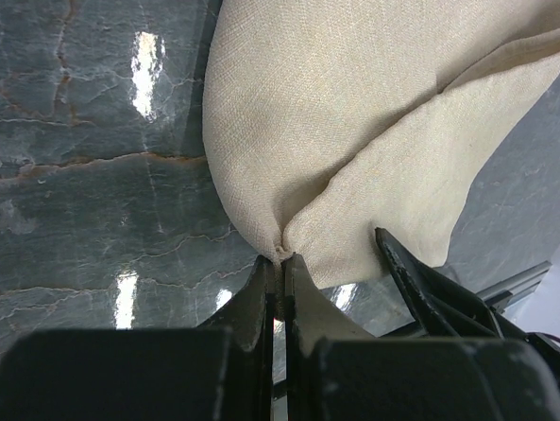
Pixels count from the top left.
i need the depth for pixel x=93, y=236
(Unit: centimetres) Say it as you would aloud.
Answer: fourteen centimetres
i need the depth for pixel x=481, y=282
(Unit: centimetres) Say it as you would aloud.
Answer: forty-eight centimetres
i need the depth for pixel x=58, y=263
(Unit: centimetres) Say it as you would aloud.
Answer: thirteen centimetres
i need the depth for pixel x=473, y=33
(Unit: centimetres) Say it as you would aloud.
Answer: twenty centimetres
